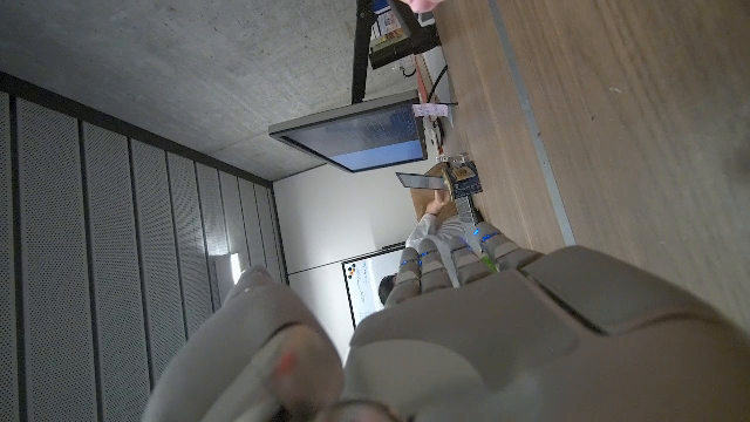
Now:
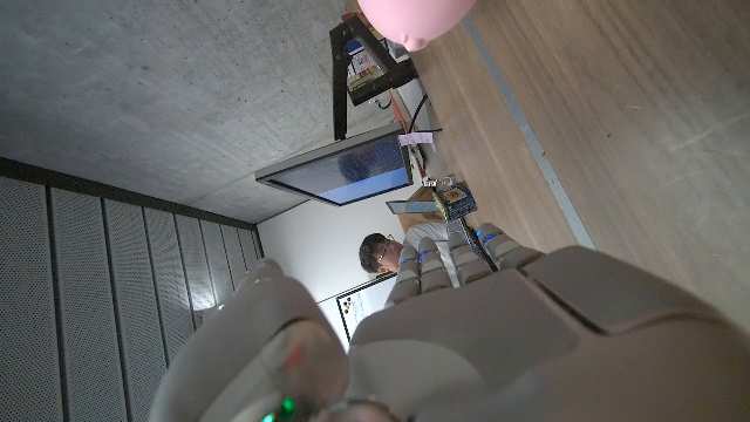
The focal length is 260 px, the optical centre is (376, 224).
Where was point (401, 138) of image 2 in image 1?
[415, 108]
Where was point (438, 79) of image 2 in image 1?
[458, 49]
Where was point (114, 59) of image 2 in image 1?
out of view
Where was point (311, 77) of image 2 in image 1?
[335, 35]
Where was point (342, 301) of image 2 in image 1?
[347, 267]
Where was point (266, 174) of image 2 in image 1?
[279, 129]
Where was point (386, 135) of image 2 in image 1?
[400, 102]
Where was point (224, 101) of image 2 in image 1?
[247, 52]
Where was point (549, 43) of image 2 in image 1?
[552, 16]
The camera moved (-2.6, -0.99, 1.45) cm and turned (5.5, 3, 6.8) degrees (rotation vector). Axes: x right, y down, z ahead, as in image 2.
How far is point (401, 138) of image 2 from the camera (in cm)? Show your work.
Match in image 1: (415, 108)
Lens distortion: small, but non-square pixels can throw off triangulation
Estimated depth ≈ 61.1 cm
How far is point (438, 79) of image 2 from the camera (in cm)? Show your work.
Match in image 1: (458, 49)
Lens distortion: small, but non-square pixels can throw off triangulation
Estimated depth ≈ 45.8 cm
